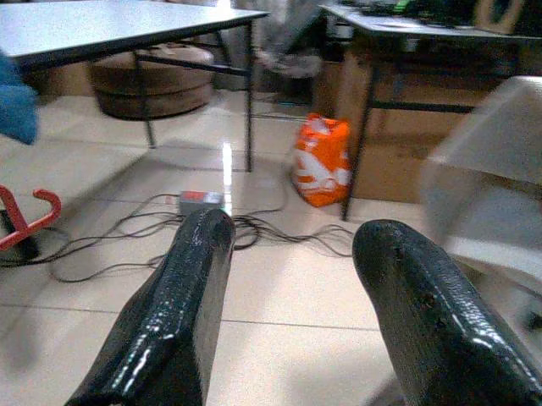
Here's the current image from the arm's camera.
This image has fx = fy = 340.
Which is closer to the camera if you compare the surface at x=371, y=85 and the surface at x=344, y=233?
The surface at x=371, y=85.
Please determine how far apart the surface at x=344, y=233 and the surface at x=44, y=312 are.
0.920m.
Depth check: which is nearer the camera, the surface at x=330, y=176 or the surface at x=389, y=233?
The surface at x=389, y=233.
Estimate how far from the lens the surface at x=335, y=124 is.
1.300m.
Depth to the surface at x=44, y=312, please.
0.882m.
